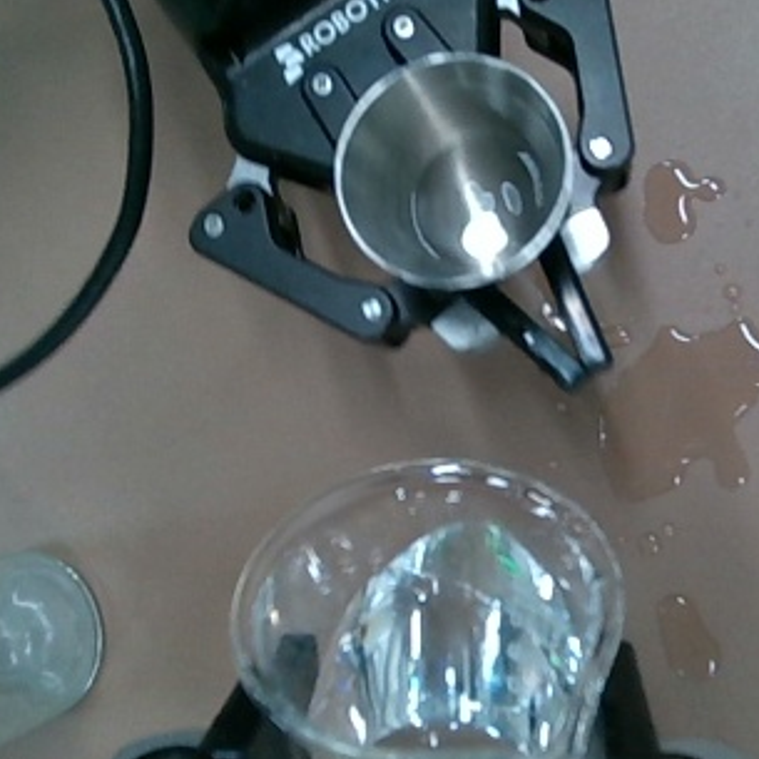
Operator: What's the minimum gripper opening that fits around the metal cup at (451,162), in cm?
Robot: 4.6
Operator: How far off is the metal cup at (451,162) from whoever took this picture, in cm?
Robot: 20.2
